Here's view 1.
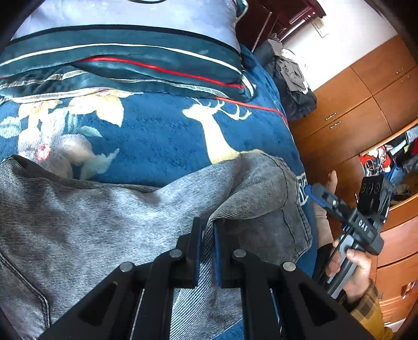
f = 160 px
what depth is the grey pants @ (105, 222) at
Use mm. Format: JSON {"estimate_mm": 119}
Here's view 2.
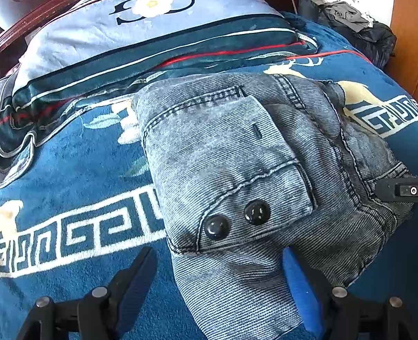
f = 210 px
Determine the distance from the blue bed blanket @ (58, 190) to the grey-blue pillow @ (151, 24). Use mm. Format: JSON {"estimate_mm": 353}
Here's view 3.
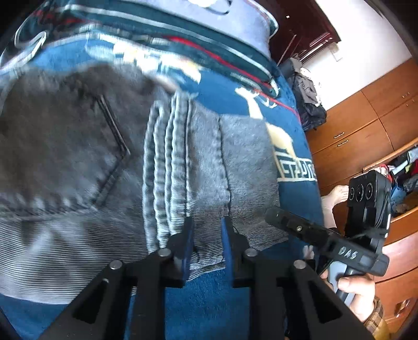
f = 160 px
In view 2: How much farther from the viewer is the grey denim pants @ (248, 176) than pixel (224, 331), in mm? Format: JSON {"estimate_mm": 33}
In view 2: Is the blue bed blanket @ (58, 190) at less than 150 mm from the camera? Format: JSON {"estimate": false}
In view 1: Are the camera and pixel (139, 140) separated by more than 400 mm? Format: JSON {"estimate": false}
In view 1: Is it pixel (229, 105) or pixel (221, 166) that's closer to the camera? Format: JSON {"estimate": "pixel (221, 166)"}
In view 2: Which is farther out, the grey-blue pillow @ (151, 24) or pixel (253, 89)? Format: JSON {"estimate": "grey-blue pillow @ (151, 24)"}
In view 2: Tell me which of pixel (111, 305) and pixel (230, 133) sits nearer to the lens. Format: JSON {"estimate": "pixel (111, 305)"}
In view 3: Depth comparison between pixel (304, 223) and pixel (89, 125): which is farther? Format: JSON {"estimate": "pixel (304, 223)"}
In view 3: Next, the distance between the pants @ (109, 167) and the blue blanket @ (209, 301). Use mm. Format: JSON {"estimate_mm": 157}
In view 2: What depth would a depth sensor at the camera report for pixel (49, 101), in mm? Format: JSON {"estimate_mm": 316}
